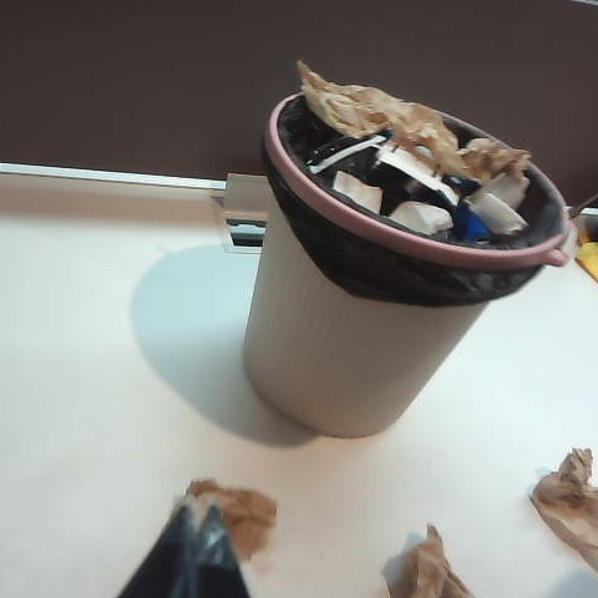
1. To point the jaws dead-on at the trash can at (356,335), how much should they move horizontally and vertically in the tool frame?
Move the gripper 0.089 m to the right and 0.168 m down.
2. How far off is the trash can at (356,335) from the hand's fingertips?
0.375 m away.
